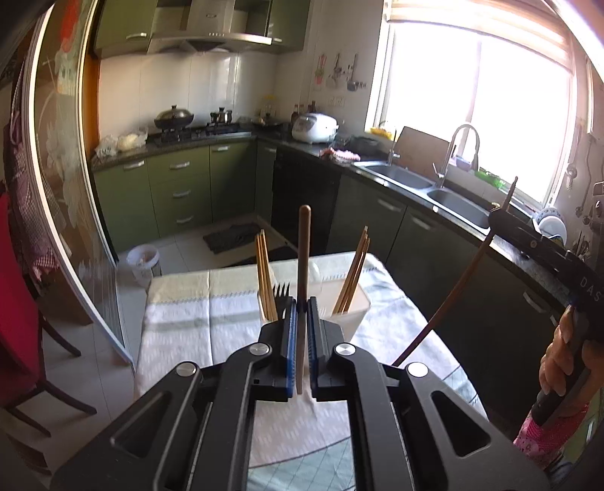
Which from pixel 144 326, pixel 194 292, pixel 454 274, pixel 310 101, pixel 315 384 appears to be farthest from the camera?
pixel 310 101

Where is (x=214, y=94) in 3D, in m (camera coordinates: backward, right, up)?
(-1.672, -0.777, 1.382)

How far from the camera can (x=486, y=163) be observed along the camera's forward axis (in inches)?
40.20

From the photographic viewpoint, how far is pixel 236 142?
157.0 centimetres

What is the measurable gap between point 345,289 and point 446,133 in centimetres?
146.4

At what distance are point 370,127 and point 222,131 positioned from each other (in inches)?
45.40

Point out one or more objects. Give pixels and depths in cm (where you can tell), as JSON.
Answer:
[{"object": "small bin", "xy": [143, 260], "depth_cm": 133.4}, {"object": "brown chopstick", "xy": [303, 257]}, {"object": "fork", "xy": [281, 292]}, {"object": "sink", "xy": [452, 200], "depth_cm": 106.0}, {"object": "pale striped cloth", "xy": [181, 332], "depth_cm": 37.9}, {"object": "white utensil caddy", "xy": [356, 308]}]

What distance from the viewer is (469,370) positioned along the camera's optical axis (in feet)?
2.590

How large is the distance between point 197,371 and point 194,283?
0.471 meters

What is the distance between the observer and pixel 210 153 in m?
1.493

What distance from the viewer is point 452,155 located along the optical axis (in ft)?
3.622

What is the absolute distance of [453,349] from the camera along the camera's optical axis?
871 millimetres

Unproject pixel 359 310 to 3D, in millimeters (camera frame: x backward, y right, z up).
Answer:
(-283, 76, -80)

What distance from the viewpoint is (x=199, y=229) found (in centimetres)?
182.4

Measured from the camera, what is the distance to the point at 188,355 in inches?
13.58

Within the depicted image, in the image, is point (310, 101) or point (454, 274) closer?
point (454, 274)

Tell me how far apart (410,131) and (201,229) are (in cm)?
177.3

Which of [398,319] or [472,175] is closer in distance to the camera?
[398,319]
